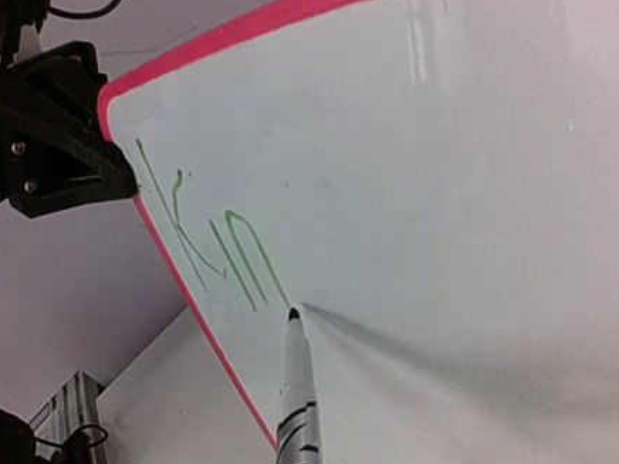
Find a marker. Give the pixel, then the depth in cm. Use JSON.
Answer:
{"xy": [291, 400], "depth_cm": 10.6}

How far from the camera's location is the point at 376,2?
76 mm

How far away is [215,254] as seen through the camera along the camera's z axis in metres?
0.17

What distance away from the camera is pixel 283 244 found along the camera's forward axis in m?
0.14

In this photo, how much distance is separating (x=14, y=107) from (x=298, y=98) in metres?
0.15

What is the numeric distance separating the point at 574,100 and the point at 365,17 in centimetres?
3.8

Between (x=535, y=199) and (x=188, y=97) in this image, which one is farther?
(x=188, y=97)

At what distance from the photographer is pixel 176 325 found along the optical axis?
0.62 metres

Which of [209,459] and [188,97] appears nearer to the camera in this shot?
[188,97]

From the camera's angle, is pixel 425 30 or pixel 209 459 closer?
pixel 425 30

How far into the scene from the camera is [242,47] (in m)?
0.10

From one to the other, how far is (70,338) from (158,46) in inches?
15.60

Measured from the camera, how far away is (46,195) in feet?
0.68

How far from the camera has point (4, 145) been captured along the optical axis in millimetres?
191

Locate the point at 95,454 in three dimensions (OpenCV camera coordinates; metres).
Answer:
(-0.256, 0.265, 0.505)

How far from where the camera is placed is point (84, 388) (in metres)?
0.60

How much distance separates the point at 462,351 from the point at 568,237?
44mm

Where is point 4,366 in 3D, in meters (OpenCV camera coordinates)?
(-0.416, 0.182, 0.563)
